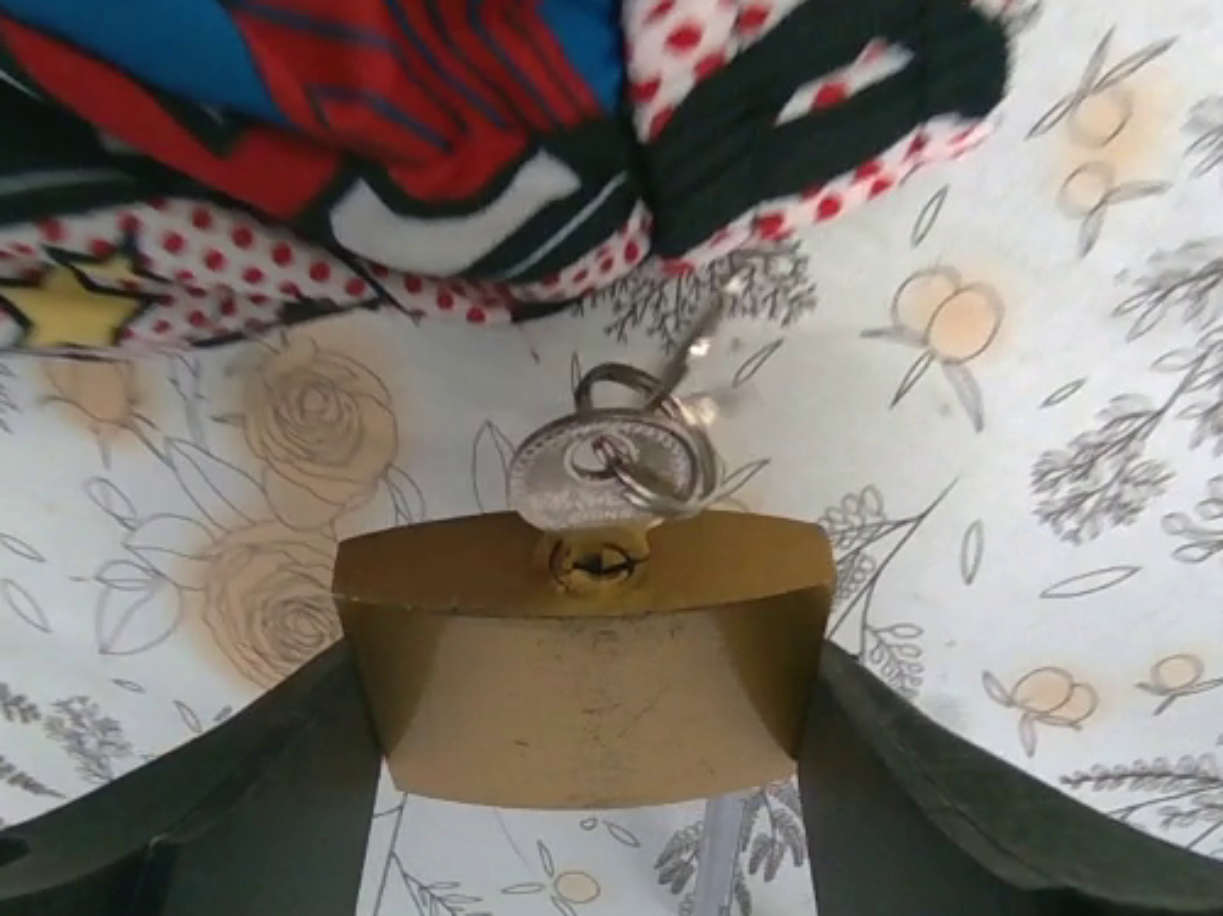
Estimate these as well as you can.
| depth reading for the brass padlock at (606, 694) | 4.7 inches |
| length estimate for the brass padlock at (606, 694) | 2.2 inches |
